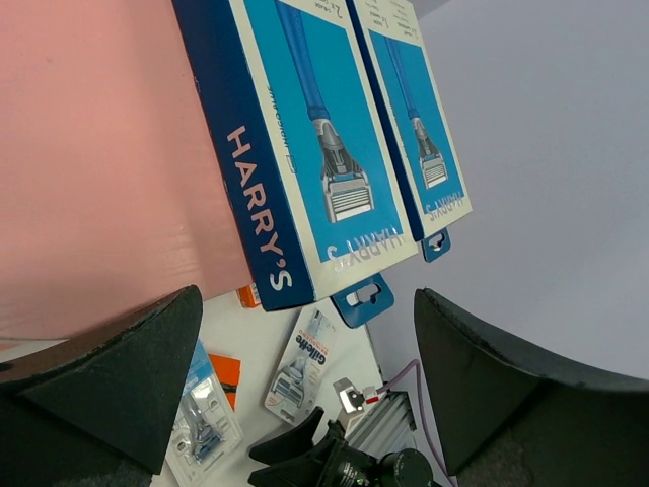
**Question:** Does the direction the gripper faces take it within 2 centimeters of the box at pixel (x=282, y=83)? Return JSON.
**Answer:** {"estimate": false}

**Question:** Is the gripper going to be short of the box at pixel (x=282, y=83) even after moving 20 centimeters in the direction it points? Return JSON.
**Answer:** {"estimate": false}

